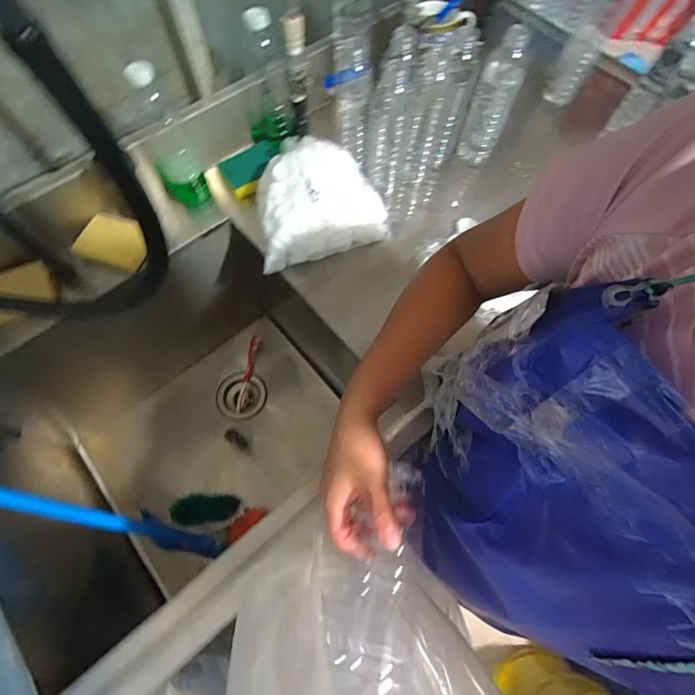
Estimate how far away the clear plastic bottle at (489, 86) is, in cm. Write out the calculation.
Opposite edges: (520, 23), (471, 165)
True size ≈ 24.7 cm
Apparent size = √((520 − 471)² + (165 − 23)²) = 150 px
Focal length ≈ 380 px
Distance from the camera = focal length × true size / apparent size = 380 × 24.7 / 150 = 62.6 cm
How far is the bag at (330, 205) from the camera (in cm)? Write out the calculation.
Opposite edges: (265, 251), (388, 214)
True size ≈ 20.6 cm
Apparent size = √((388 − 265)² + (251 − 214)²) = 128 px
Distance from the camera = focal length × true size / apparent size = 380 × 20.6 / 128 = 61.2 cm
